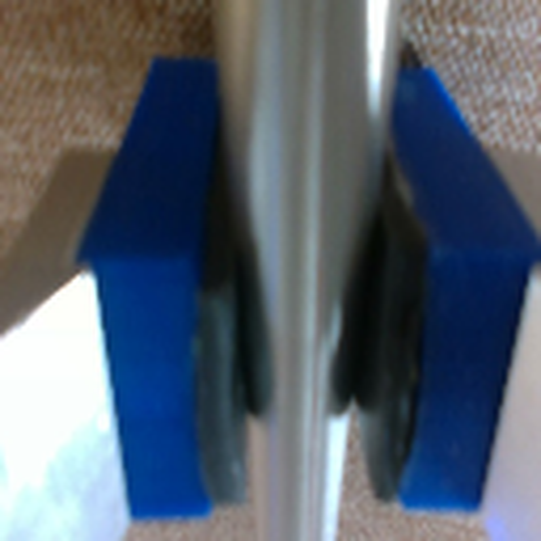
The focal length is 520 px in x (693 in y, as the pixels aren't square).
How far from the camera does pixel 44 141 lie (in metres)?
0.108

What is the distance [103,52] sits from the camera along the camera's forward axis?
0.100m

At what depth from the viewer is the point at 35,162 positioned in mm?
109

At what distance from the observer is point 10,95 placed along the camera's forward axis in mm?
106

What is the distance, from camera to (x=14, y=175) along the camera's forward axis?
0.111m

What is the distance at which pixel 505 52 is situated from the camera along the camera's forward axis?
9.6 cm

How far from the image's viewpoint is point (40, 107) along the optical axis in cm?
10.6

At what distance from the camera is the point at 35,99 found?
105mm

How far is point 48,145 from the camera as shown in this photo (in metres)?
0.108
